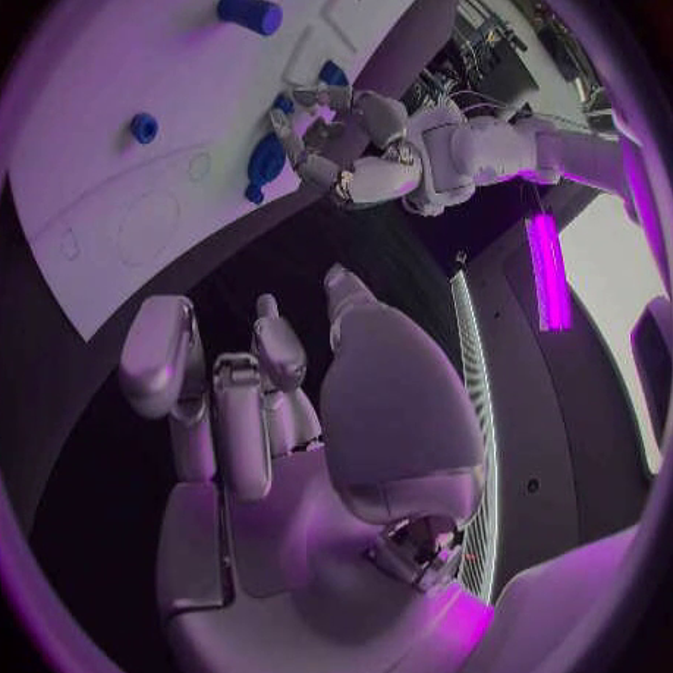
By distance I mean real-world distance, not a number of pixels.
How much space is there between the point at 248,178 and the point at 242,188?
0.014 meters

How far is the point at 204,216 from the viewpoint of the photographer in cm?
17.2

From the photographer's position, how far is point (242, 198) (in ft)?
0.707

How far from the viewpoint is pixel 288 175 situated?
0.926 ft

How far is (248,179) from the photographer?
0.199 meters

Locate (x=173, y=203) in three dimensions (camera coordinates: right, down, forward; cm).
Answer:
(-14.1, -9.4, 12.1)

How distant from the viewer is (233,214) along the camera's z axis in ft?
0.732

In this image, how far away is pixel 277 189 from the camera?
11.42 inches

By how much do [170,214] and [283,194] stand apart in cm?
24.0

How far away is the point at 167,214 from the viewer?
122 mm

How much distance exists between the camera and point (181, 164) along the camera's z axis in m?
0.103

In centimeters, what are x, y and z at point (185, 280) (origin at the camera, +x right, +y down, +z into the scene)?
(-21.1, -6.3, 22.4)

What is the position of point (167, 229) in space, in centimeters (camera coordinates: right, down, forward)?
(-15.7, -8.1, 13.3)

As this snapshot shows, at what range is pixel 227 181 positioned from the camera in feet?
0.556
